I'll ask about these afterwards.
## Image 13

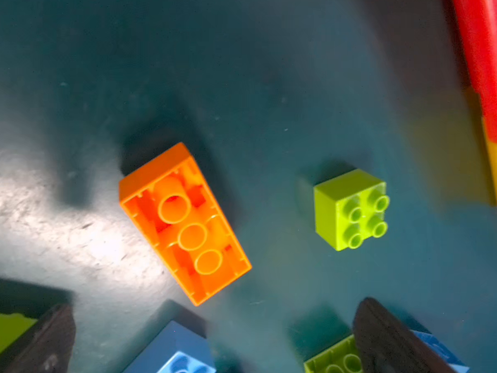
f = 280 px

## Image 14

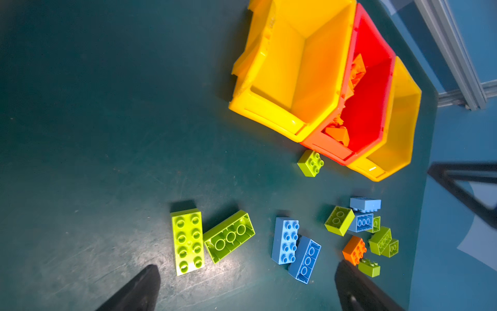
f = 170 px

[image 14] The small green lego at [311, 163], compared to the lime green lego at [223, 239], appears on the right side in the image.
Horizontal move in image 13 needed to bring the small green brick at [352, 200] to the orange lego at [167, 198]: left.
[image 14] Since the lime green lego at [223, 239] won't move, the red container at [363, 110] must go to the left in the image to meet it.
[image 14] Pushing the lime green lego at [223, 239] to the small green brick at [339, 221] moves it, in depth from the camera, farther
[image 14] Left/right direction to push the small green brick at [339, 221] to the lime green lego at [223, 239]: left.
